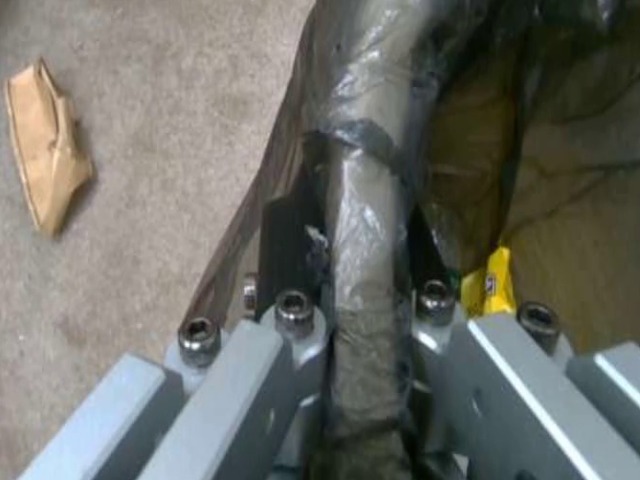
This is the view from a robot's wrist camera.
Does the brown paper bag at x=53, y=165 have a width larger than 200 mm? Nope
